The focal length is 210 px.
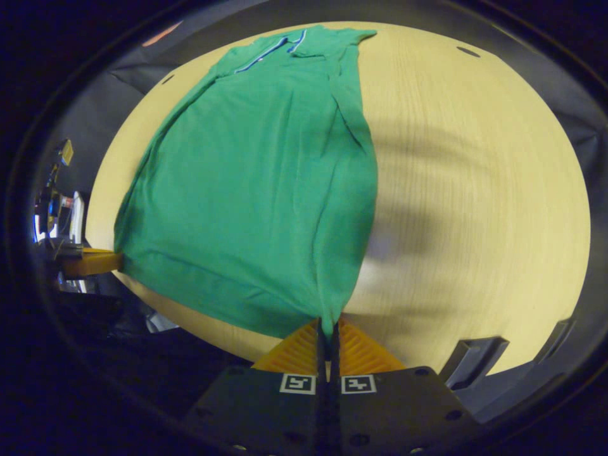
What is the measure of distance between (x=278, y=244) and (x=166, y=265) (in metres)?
0.137

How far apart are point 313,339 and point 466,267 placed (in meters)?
0.124

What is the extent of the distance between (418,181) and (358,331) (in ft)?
0.426

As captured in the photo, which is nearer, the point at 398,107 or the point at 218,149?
the point at 398,107

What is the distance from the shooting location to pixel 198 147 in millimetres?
188

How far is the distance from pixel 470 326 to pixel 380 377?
0.378 ft

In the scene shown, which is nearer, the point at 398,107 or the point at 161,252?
the point at 398,107

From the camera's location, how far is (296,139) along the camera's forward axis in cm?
16.0

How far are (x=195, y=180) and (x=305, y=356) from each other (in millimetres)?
194

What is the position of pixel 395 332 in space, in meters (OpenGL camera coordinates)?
(0.066, -0.089, -0.122)

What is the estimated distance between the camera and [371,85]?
158mm

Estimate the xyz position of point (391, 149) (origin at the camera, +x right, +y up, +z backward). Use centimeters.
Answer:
(6.8, 7.3, -14.2)

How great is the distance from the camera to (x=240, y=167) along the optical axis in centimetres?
17.0

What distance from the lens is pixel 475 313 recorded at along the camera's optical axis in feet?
0.342

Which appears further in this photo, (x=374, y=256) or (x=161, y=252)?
(x=161, y=252)

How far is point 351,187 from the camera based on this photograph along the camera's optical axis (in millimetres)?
141

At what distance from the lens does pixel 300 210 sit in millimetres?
149

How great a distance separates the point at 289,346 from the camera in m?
0.099

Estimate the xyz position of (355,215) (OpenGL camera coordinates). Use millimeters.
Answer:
(36, 10, -139)

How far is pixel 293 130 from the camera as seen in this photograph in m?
0.163

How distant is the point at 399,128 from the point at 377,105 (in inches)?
1.53
